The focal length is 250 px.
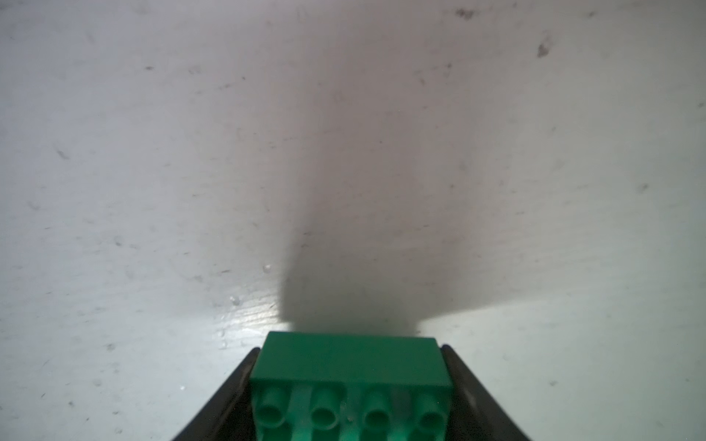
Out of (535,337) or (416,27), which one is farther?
(535,337)

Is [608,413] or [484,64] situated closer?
[484,64]

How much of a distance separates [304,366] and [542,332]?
0.351 feet

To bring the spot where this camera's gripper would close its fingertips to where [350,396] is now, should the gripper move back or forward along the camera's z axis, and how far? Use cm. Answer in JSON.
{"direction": "back", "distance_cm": 1.9}

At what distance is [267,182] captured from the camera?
92 mm

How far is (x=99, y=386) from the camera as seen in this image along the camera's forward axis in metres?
0.116

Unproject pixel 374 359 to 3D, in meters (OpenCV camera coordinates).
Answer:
(0.008, 0.044, 0.082)

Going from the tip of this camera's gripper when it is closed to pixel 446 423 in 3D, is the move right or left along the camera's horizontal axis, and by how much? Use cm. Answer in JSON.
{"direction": "right", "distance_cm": 3.0}

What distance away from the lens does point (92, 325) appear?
0.350 feet

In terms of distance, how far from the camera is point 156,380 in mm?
116

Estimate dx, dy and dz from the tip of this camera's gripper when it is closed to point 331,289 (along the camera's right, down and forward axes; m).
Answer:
(-0.009, -0.022, 0.011)

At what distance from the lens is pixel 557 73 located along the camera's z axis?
0.277 ft

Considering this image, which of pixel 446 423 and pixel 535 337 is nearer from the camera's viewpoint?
pixel 446 423

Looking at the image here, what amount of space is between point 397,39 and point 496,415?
10.5cm

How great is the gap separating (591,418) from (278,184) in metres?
0.187

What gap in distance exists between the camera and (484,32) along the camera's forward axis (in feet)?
0.266

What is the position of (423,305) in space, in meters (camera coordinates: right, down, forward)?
(0.032, 0.036, 0.109)

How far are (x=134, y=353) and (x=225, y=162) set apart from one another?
9.4cm

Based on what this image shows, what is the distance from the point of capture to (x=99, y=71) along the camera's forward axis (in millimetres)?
81

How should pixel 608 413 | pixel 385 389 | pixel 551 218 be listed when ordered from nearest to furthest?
pixel 385 389 → pixel 551 218 → pixel 608 413

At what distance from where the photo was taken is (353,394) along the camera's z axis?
2.99 inches

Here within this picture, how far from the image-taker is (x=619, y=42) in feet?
0.270

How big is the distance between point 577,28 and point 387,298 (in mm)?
111

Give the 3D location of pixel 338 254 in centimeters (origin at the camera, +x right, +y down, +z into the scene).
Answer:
(-0.5, 1.4, 10.1)

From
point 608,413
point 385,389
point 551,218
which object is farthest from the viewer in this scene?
point 608,413

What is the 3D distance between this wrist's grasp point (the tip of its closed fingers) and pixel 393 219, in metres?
0.052
